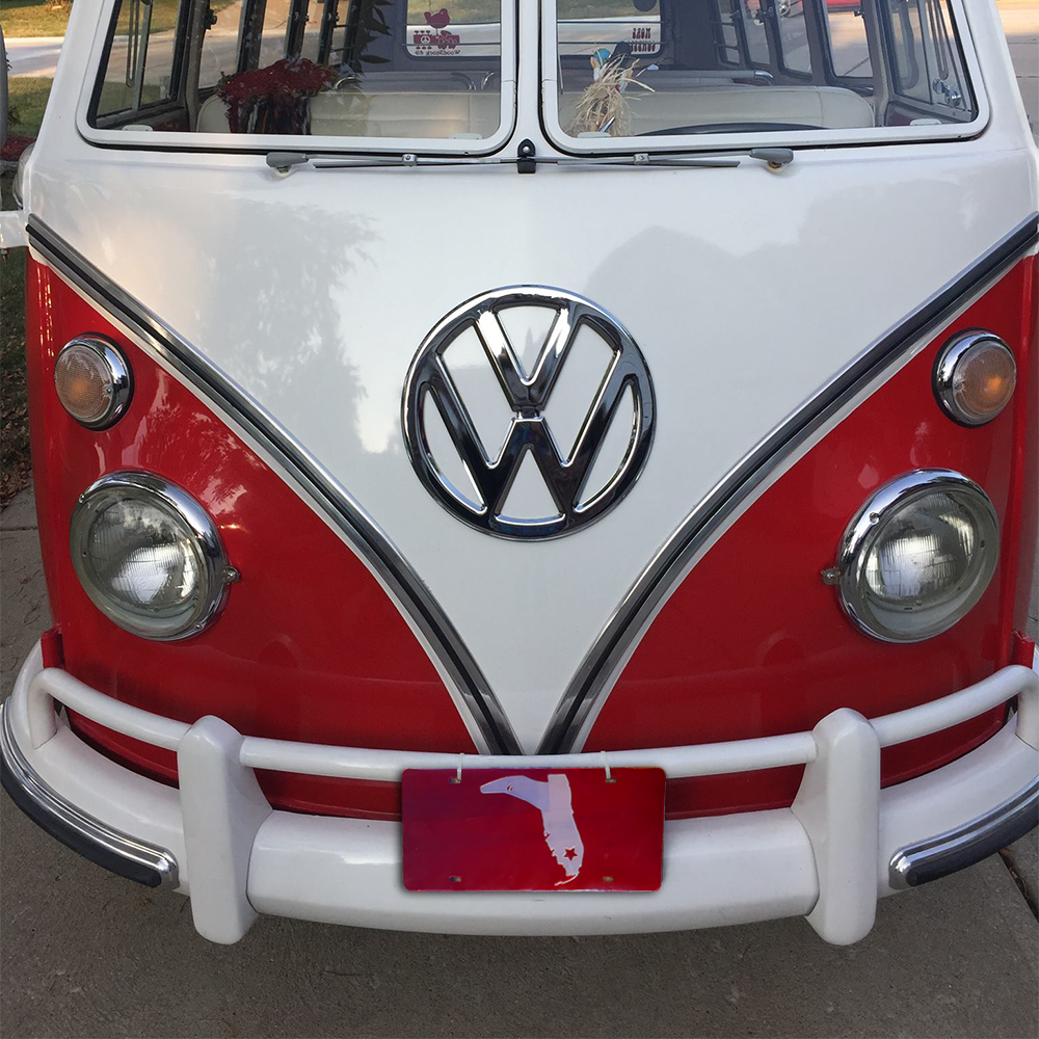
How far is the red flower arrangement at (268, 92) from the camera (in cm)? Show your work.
Endpoints: (216, 87), (331, 87)
Real span ≈ 21.7 cm
Span in the image = 331 - 216 = 115 px
Focal length ≈ 1090 px
Distance from the camera = focal length · real span / span in the image = 1090 · 21.7 / 115 = 205.7 cm
